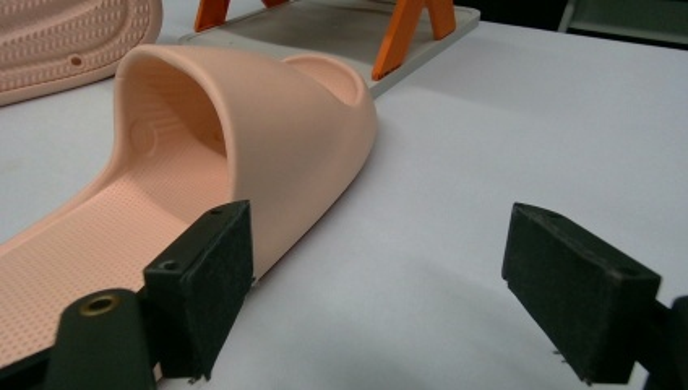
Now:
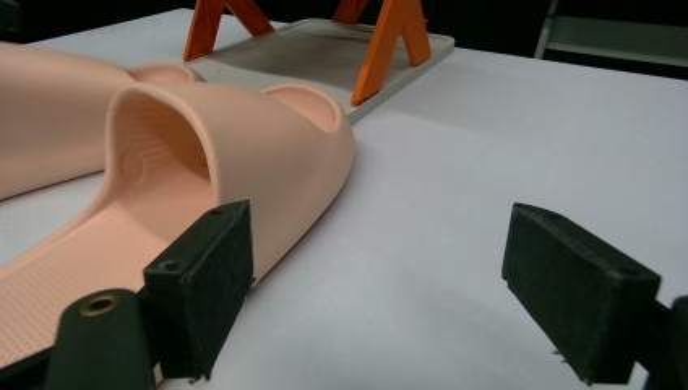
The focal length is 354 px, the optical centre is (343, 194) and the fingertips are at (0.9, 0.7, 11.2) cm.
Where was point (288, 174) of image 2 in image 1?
[309, 150]
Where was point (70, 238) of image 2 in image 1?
[77, 212]
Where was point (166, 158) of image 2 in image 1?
[178, 130]
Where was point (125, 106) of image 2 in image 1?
[135, 71]
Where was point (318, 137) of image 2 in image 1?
[340, 111]
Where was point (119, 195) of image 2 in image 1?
[128, 168]
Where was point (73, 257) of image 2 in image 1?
[81, 232]
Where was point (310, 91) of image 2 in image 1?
[331, 63]
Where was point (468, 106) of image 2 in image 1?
[495, 83]
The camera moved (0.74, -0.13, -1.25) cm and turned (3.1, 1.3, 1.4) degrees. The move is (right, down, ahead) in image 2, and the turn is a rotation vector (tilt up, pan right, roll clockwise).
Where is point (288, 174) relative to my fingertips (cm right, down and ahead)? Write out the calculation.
Match in image 1: (309, 150)
Lens distortion: small
Without the rotation = (309, 150) rotated by (-3.1, -1.3, -1.4) degrees = (300, 170)
Disparity in x = 300 − 288 = 12 px
Pixels from centre = 300 − 343 = -43 px
Depth = (focal length × move right − pixels from centre × move ahead) / disparity = (354 × 0.74 − (-43) × (-1.25)) / 12 = (261.96 − 53.75) / 12 = 208.21 / 12 = 17.4 cm
Right of the camera = (x − centre x) × depth / focal length = (288 − 343) × 17.4 / 354 = -2.7 cm
Down from the camera = (y − centre y) × depth / focal length = (174 − 194) × 17.4 / 354 = -1.0 cm
Offset = (right, down, depth) − fingertips = (-2.7, -1.0, 17.4) − (0.9, 0.7, 11.2) = (-3.6, -1.7, 6.2) cm
Would the fingertips close on that exact spot? no
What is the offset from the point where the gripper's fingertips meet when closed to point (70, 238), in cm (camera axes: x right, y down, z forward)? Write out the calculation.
Match in image 1: (77, 212)
Lens distortion: small
Without the rotation = (77, 212) rotated by (-3.1, -1.3, -1.4) degrees = (64, 239)
Disparity in x = 64 − 70 = -6 px, too small to triangulate
Estimated depth ≈ 16.4 cm
Right of the camera ≈ -12.8 cm
Down from the camera ≈ 2.0 cm
Offset = (right, down, depth) − fingertips = (-12.8, 2.0, 16.4) − (0.9, 0.7, 11.2) = (-13.7, 1.3, 5.2) cm
Would the fingertips close on that exact spot? no
